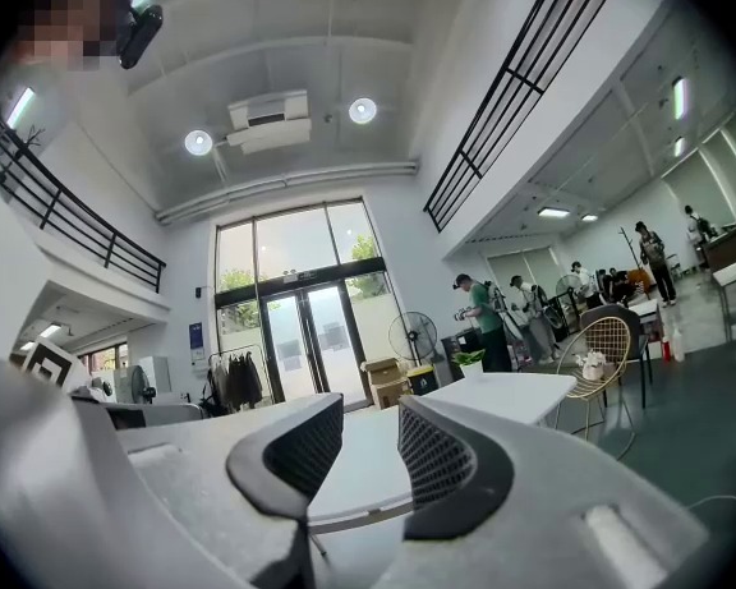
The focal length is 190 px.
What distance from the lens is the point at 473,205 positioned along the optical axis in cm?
524.8

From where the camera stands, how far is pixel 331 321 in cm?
662.9

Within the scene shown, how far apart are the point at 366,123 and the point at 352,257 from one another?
243.21 inches

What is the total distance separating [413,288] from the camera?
6.976 metres

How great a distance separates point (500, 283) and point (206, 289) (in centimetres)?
1190.8

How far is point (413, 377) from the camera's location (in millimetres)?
4706

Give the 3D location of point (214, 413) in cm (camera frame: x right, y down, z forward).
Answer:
(-430.3, 326.8, 403.1)

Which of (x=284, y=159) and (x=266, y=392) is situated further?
(x=284, y=159)

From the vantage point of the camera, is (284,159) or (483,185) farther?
(284,159)

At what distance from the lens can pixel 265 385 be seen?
5319 millimetres

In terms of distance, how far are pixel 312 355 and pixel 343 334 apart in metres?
1.254

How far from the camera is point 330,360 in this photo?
614.4 cm

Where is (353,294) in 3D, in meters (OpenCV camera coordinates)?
(-0.543, -0.002, 7.143)

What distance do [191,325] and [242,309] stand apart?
1.866 meters

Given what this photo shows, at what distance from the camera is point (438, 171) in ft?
23.265

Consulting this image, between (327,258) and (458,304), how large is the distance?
5279 millimetres

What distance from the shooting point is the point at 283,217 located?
313.06 inches

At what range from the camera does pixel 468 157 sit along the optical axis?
5.229 m

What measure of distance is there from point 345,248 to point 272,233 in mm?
3171

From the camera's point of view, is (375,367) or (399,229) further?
(399,229)

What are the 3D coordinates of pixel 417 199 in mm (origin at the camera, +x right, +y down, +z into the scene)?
(2350, -4551, 8783)
